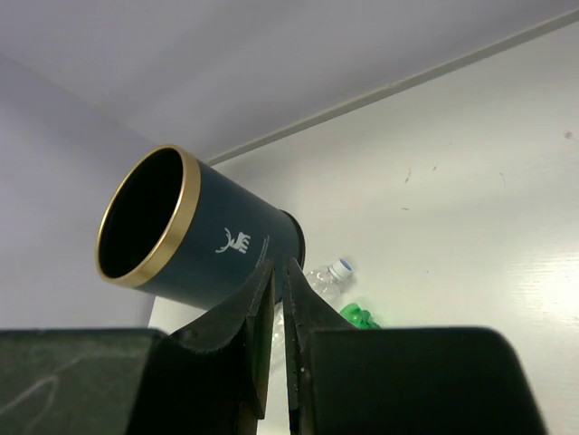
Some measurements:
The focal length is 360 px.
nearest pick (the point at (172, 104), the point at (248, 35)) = point at (248, 35)
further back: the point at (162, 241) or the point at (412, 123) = point at (412, 123)
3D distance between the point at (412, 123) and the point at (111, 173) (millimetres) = 714
